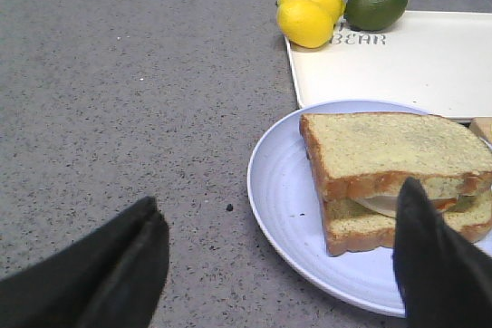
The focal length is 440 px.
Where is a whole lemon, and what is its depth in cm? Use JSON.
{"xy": [304, 22], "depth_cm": 53.6}
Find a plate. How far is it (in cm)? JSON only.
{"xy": [359, 279], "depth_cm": 31.4}
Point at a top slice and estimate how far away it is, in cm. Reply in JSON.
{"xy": [363, 153], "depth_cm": 33.1}
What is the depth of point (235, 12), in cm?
65.3
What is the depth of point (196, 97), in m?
0.475
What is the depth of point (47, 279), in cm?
7.2
